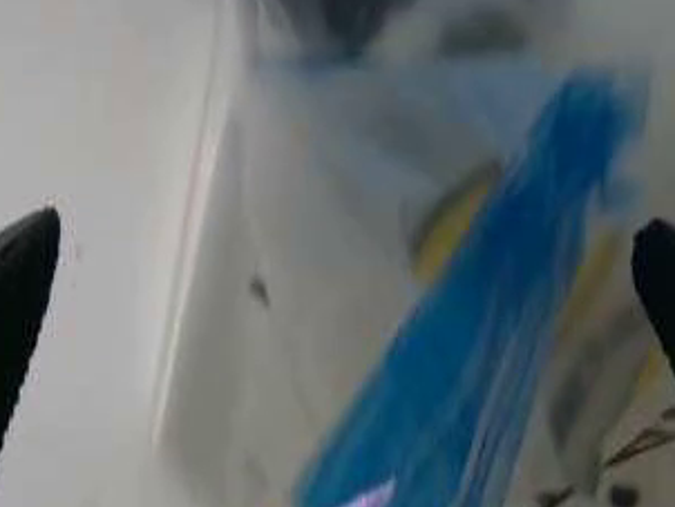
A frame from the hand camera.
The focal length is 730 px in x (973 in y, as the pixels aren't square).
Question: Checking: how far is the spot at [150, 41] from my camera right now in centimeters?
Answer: 28.9 centimetres.

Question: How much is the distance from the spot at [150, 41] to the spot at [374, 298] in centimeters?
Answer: 12.8 centimetres.

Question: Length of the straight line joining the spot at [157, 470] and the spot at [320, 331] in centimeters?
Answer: 8.4 centimetres.

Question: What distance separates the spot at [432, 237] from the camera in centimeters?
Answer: 34.1 centimetres.

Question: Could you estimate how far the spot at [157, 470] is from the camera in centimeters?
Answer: 31.3 centimetres.

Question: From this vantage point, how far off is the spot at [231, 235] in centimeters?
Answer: 30.1 centimetres.

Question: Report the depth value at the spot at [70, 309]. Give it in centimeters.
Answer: 29.0 centimetres.

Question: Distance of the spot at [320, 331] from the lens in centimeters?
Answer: 32.1 centimetres.

